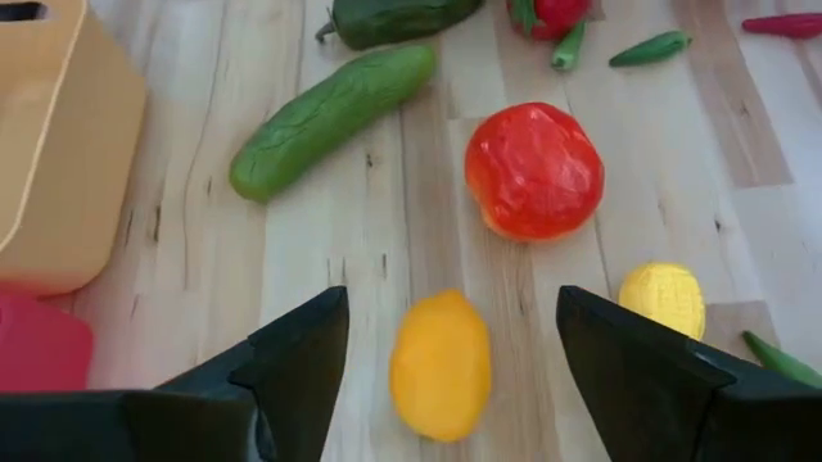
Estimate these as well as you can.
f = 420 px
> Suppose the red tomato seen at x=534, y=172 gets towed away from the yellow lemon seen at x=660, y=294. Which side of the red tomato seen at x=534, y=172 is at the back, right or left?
right
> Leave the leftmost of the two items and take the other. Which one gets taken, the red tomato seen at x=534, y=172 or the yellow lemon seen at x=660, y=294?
the yellow lemon
